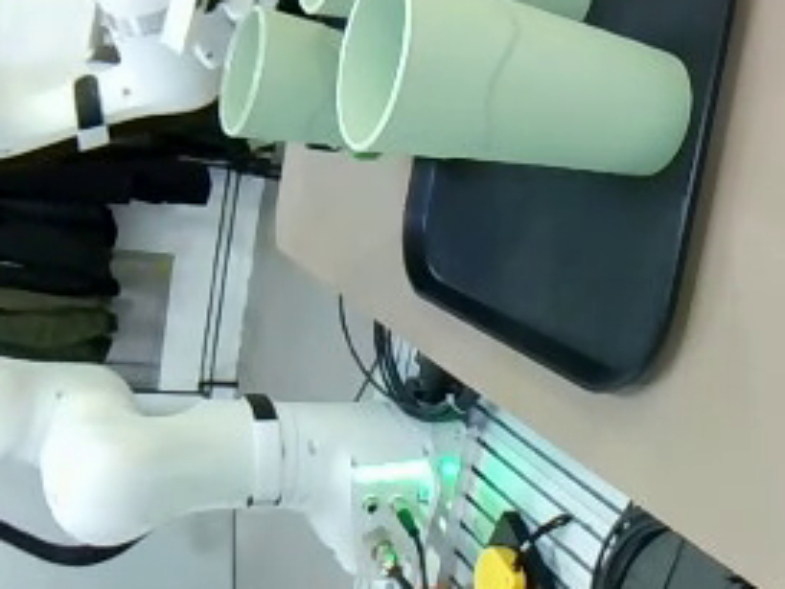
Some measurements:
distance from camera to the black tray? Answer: Roughly 23.8 inches.
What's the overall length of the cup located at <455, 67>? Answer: It's about 6.8 inches long.
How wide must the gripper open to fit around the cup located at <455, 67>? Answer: Best guess: 2.9 inches.
